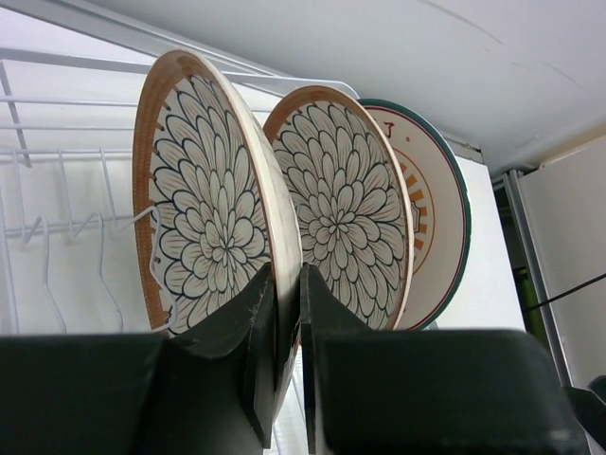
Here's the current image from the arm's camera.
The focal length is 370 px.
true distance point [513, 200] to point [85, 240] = 0.817 metres
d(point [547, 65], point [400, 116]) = 0.413 metres
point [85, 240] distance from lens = 0.305 metres
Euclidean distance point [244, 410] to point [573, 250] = 0.836 metres
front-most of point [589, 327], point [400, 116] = Point [400, 116]
